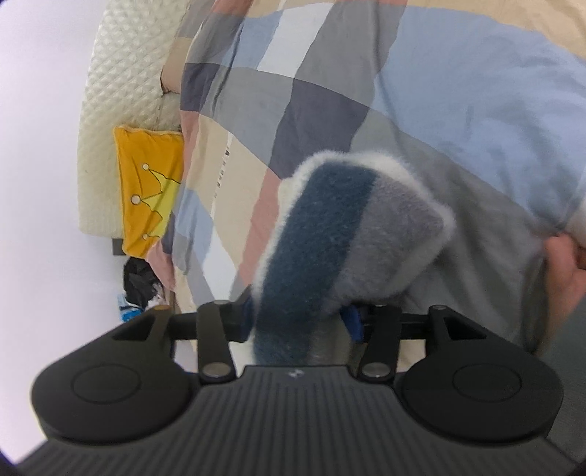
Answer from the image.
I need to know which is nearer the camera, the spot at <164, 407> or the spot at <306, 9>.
the spot at <164, 407>
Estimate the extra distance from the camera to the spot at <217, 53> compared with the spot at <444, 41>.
~0.460 m
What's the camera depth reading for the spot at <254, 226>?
~0.493 m
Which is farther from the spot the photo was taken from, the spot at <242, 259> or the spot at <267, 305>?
the spot at <242, 259>
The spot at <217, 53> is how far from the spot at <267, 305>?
~0.809 m
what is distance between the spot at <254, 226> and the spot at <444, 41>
~0.416 m
